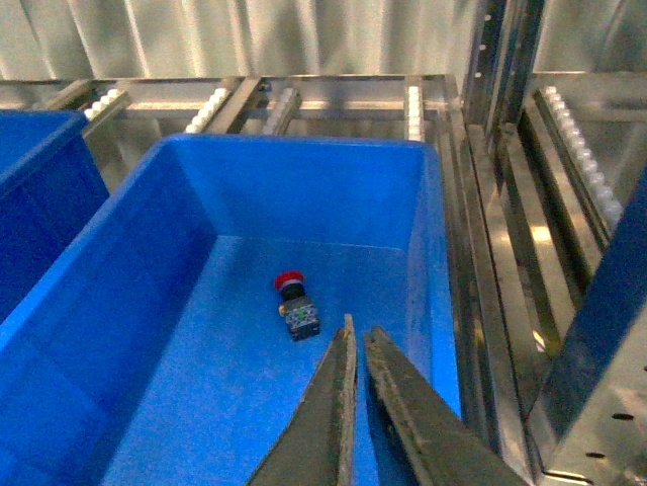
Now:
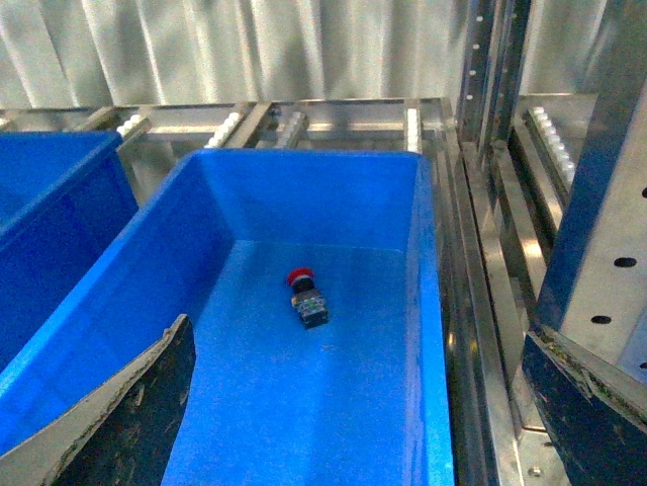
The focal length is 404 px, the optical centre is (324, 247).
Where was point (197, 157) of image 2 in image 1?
[171, 144]
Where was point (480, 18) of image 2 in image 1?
out of view
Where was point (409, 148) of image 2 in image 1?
[411, 131]
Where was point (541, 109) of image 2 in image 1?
[553, 89]
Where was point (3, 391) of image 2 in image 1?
out of view
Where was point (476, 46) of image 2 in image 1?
[488, 17]
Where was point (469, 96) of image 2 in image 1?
[478, 74]
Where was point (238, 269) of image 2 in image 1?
[220, 269]
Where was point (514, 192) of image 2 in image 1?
[525, 183]
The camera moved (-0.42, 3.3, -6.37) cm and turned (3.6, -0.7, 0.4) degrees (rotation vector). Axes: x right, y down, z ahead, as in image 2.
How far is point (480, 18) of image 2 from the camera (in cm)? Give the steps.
In image 1: out of view, so can't triangulate
Depth by eye ≈ 83.5 cm
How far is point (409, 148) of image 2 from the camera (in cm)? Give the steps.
In image 1: (411, 131)
Lens distortion: small
Corrected for the turn = (411, 131) rotated by (-3.6, 0.7, -0.4) degrees = (414, 157)
Shift in y = 157 − 148 = 9 px, too small to triangulate
Depth by eye ≈ 89.0 cm
